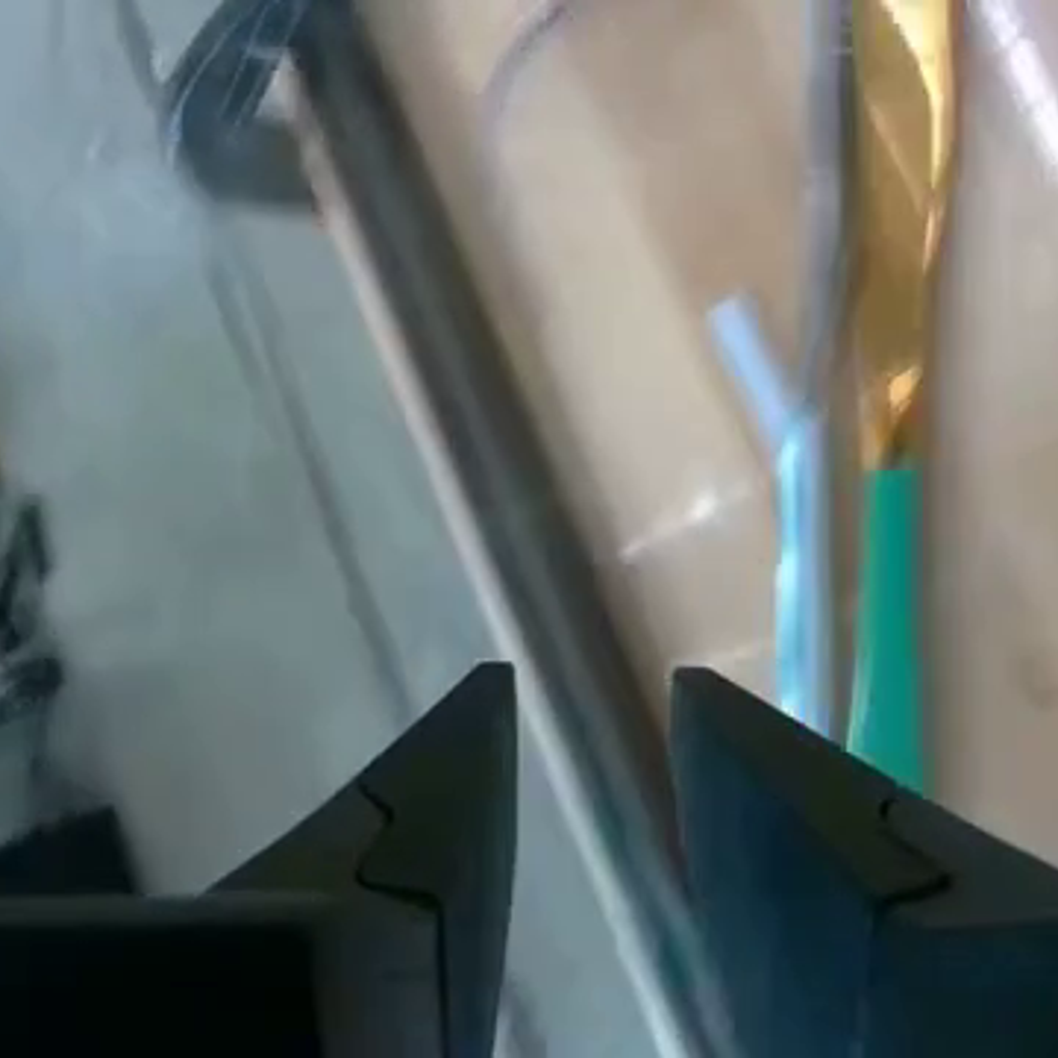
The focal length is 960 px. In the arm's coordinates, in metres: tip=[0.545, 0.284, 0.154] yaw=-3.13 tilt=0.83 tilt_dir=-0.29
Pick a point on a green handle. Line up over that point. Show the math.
Green handle: at (889, 662)
Where the gripper would land: (980, 579)
Offset right in the picture ≈ -0.015 m
Offset up in the picture ≈ -0.019 m
Picture right, in the arm's axes = (cos(yaw), sin(yaw)) = (cos(-3.13), sin(-3.13)) = (-1.000, -0.012)
Picture up, in the arm's axes = (-sin(yaw), cos(yaw)) = (0.012, -1.000)
Move = offset right · picture right + offset up · picture up = -0.015 · (-1.000, -0.012) + (-0.019) · (0.012, -1.000) = (0.015, 0.019) m
Goal = tip + move = (0.545, 0.284) + (0.015, 0.019) = (0.560, 0.303) m
Length of the move = √(0.015² + 0.019²) = 0.024 m
Lined up already (within 0.02 m)? 0.024 ≥ 0.02, so no
